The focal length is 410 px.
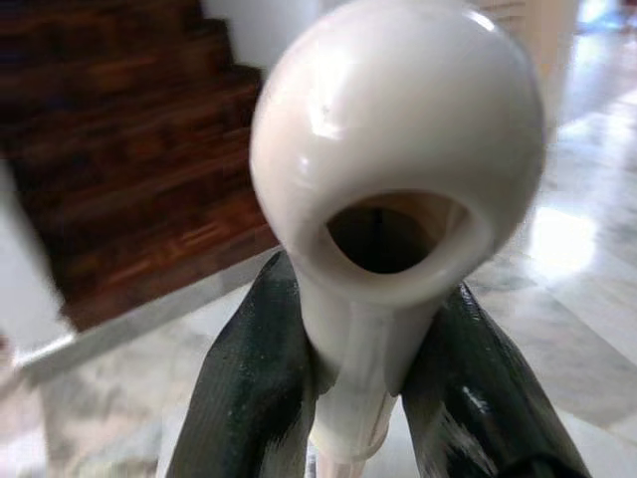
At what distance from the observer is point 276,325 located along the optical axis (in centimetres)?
6.5

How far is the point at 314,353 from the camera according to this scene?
6.9 cm

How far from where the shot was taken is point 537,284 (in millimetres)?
1153

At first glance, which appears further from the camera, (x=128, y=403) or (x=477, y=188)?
(x=128, y=403)

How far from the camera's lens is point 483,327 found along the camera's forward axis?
66 millimetres

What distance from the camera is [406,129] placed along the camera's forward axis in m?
0.05

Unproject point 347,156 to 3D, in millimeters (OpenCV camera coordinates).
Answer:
(4, -11, 56)

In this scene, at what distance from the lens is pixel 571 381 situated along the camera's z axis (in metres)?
0.90

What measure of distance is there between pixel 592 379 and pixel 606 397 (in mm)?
42

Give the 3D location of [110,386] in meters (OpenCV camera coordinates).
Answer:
(-0.529, 0.372, 1.013)

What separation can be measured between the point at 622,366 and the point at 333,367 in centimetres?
111.7

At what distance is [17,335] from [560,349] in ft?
4.28

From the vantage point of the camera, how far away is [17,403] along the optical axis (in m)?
1.00

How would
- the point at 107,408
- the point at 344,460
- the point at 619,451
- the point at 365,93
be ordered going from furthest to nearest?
the point at 107,408 > the point at 619,451 > the point at 344,460 > the point at 365,93

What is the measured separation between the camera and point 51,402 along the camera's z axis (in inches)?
39.25

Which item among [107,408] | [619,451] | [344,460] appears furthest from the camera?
[107,408]

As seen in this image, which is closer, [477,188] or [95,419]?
[477,188]

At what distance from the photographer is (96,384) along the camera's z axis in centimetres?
102.4

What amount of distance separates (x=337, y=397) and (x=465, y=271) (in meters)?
0.04

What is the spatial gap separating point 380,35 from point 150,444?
1028 mm

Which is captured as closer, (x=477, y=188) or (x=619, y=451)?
(x=477, y=188)

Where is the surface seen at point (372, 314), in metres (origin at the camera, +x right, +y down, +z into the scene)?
(0.007, 0.011, 0.057)
